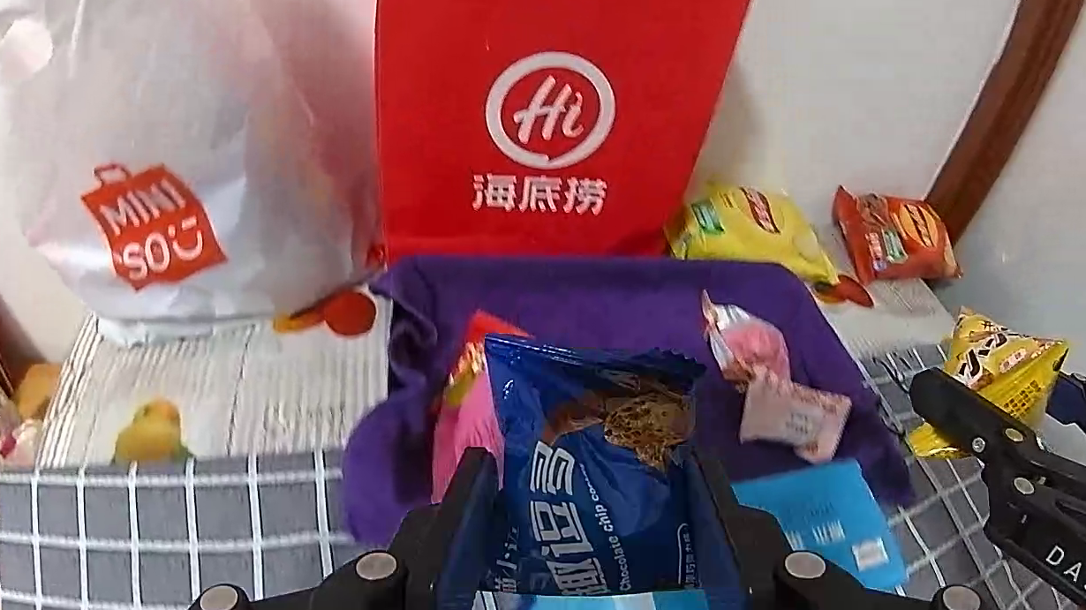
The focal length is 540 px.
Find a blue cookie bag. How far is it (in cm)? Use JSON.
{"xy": [595, 430], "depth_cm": 11.4}
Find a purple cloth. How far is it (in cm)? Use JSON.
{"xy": [580, 303], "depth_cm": 42.5}
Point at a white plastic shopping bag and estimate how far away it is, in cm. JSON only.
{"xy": [163, 175], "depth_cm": 23.3}
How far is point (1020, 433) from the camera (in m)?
0.128
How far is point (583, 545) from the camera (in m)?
0.106
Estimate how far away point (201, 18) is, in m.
0.194
